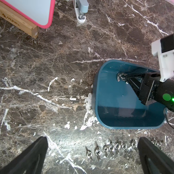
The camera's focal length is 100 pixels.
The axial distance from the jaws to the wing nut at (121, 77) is 23.7 centimeters.
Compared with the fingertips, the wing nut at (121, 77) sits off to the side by 9.5 centimeters to the right.
